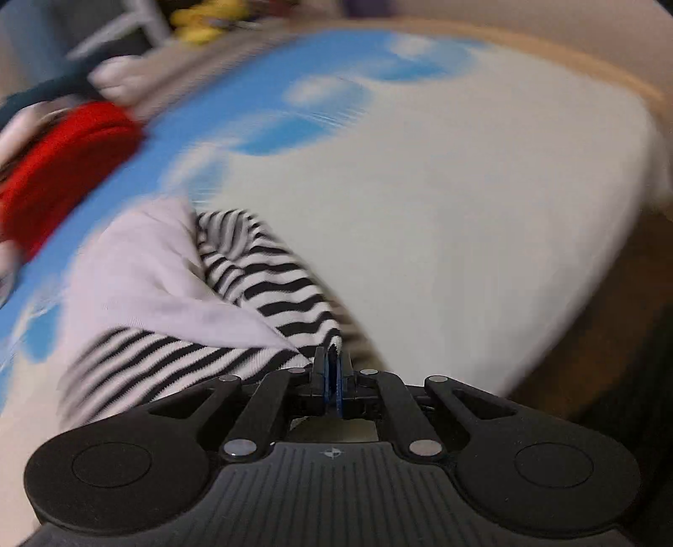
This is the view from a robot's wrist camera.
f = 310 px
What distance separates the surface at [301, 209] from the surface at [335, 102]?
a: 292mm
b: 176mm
a
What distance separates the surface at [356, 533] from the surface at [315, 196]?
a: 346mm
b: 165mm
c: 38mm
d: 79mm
a
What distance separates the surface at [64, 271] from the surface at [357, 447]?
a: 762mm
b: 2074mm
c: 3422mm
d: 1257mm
a
